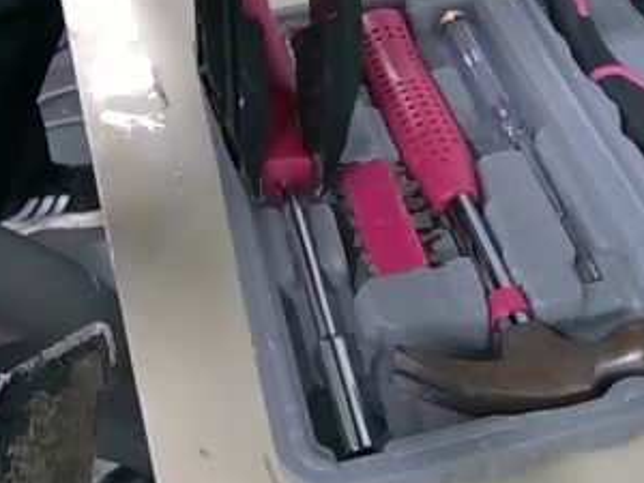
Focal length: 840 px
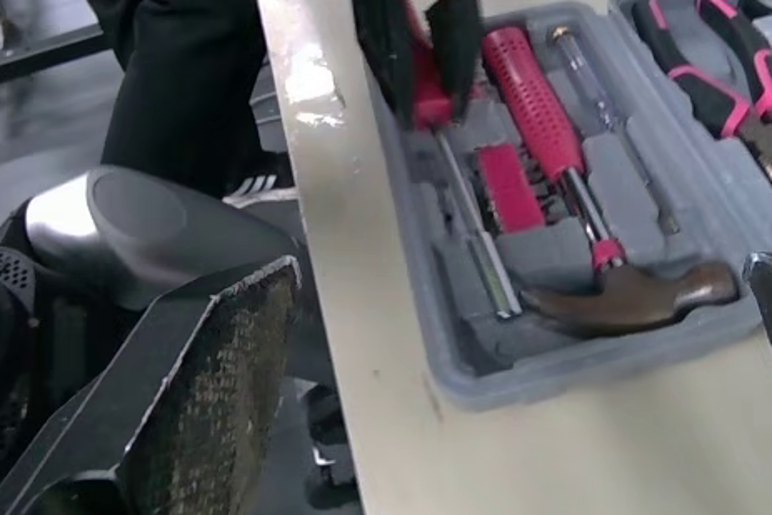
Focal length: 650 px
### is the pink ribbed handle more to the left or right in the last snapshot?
right

